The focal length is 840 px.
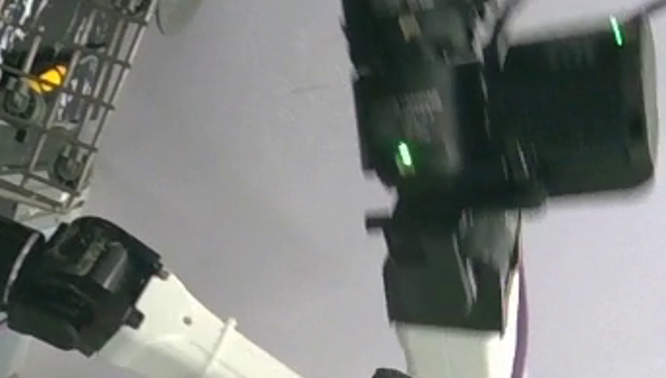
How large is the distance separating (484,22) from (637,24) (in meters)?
0.06

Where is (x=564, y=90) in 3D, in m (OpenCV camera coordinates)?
(0.089, -0.038, 0.374)

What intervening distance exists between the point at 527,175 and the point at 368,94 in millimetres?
77

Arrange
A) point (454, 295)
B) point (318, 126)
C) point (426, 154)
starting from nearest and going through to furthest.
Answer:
point (426, 154) < point (454, 295) < point (318, 126)

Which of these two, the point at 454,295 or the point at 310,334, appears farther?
the point at 310,334

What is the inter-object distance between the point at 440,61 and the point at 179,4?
1.266ft

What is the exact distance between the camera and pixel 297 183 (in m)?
0.84

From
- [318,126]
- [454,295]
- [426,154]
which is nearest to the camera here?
[426,154]

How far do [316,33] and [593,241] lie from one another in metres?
0.31

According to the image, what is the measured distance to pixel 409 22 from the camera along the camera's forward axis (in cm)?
38.9

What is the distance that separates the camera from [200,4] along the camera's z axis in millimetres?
828

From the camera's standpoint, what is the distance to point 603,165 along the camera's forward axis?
38.2 centimetres

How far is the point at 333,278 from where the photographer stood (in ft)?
2.77

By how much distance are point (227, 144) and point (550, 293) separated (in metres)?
0.33

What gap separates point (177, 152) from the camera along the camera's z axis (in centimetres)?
84.2

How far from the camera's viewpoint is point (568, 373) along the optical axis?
2.751 feet

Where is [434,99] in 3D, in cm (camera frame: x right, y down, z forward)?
(4.1, -3.8, 39.1)

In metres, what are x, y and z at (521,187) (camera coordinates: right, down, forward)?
(0.078, 0.000, 0.394)

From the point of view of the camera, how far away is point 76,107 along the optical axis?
75.3 centimetres

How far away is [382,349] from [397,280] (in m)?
0.43

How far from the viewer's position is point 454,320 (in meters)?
0.44

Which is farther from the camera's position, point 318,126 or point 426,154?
point 318,126
